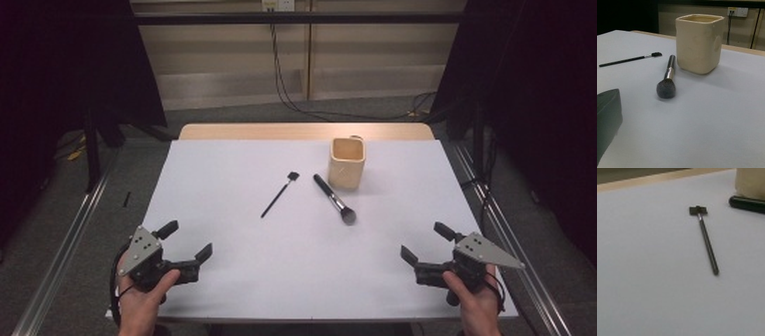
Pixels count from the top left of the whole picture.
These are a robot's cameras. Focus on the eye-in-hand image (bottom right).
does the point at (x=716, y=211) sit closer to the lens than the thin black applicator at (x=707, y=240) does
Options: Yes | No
No

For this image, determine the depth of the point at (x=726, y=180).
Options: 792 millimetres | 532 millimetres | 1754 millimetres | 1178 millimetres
532 millimetres

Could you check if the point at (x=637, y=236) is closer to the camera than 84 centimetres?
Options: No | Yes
Yes

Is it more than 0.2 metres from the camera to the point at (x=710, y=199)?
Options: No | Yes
Yes

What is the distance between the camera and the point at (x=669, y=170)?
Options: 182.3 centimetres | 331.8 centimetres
182.3 centimetres

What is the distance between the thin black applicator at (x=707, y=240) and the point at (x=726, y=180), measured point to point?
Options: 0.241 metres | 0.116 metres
0.241 metres

